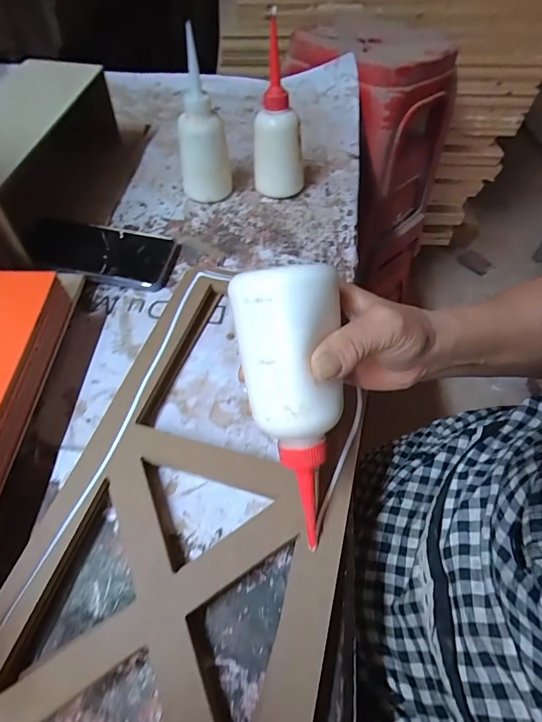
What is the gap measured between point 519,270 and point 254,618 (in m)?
1.73

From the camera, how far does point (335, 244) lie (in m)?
0.47

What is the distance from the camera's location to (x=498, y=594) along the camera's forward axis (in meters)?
0.25

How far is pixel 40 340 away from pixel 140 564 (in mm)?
199

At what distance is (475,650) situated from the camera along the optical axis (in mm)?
253

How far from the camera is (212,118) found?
0.47m

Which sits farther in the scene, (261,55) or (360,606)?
(261,55)

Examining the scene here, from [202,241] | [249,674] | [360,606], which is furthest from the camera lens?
[202,241]

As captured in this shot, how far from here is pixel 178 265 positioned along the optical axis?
458mm

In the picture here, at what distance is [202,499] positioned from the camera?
298 mm

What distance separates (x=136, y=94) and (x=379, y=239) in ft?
1.89

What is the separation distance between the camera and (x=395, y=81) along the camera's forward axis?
2.218ft

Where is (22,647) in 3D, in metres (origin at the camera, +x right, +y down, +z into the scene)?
(-0.148, 0.171, 0.241)

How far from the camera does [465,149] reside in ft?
3.78

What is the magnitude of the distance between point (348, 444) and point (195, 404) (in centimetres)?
13.3

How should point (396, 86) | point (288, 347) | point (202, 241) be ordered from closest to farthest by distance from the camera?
point (288, 347) → point (202, 241) → point (396, 86)

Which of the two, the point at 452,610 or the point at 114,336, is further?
the point at 114,336

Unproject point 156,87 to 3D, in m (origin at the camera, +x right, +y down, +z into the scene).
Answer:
(-0.212, -0.506, 0.751)

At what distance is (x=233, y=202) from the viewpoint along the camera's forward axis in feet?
1.73

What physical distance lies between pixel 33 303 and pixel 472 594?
39.5 centimetres

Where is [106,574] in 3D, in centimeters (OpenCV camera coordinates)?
(-10.9, 14.1, 26.9)

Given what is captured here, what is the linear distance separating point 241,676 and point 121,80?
912mm

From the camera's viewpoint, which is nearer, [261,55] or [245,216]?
[245,216]
